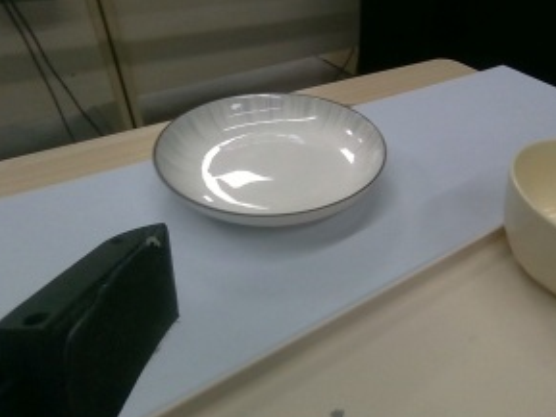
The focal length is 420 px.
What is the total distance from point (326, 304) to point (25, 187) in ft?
0.954

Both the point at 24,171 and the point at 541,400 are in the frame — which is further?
the point at 24,171

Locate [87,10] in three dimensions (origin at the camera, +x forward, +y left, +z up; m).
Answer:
(1.267, 0.538, 0.567)

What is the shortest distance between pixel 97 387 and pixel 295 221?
0.215m

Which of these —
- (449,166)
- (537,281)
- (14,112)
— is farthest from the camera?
(14,112)

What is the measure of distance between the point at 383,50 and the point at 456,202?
3.802 feet

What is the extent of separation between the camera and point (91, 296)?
0.224 ft

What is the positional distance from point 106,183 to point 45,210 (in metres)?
0.047

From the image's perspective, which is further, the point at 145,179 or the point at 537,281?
the point at 145,179

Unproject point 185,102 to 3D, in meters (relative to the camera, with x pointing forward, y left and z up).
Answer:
(1.789, 0.374, 0.438)

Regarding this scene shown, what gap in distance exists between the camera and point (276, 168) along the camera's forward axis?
1.158 feet

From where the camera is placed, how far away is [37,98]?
4.350 ft

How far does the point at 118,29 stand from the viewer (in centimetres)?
133.5

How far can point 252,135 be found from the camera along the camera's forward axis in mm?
387

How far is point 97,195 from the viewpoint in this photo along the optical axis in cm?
34.1

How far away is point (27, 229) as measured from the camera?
31.4cm

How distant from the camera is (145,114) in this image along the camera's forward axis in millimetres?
1709

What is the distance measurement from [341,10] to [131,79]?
819mm

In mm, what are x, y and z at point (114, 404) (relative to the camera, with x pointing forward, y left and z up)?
(72, 27, -33)

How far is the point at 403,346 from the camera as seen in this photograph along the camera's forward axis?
0.221m

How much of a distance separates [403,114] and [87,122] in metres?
1.266

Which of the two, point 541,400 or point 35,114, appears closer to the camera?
point 541,400

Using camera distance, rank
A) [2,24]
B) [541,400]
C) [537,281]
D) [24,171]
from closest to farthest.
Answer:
[541,400] → [537,281] → [24,171] → [2,24]
